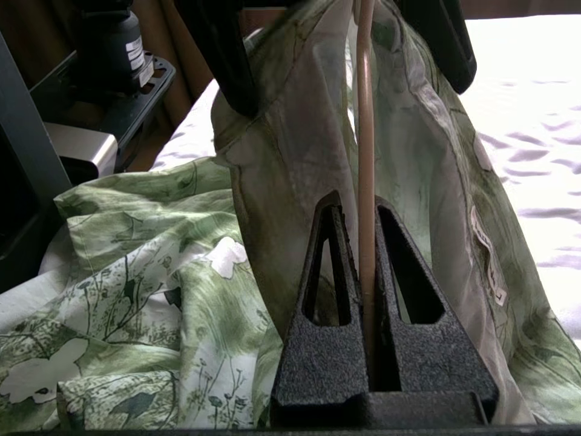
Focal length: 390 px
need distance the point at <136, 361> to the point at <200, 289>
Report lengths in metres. Roughly 0.066 m in a straight line.
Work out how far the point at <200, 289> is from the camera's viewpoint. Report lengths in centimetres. Roughly 28.3 cm.
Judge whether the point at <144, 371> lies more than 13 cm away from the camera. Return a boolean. True
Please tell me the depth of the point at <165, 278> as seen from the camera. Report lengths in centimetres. The depth is 34.5 cm.
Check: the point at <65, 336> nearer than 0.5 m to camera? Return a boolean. True
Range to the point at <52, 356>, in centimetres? Approximately 27.7 cm.
